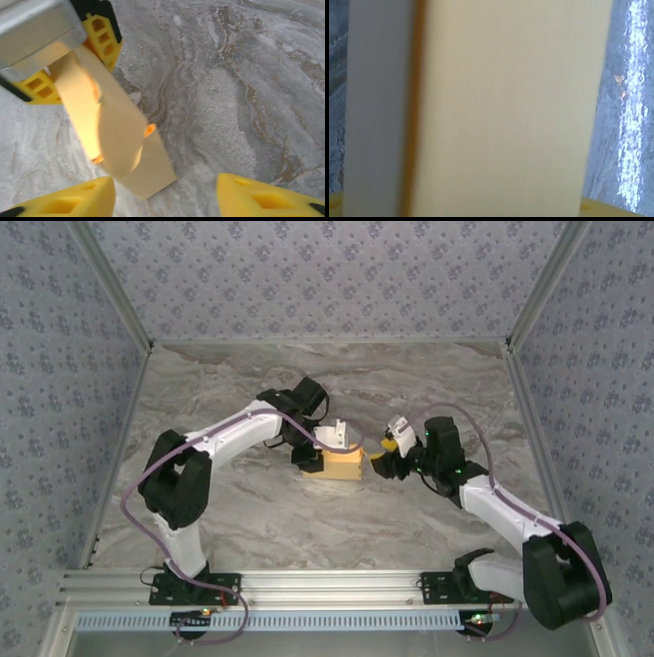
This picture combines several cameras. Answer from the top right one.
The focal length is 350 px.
Aligning the claw with the box at <514, 68> in the end effector's frame takes 0.9 cm to the right and 5.1 cm up.
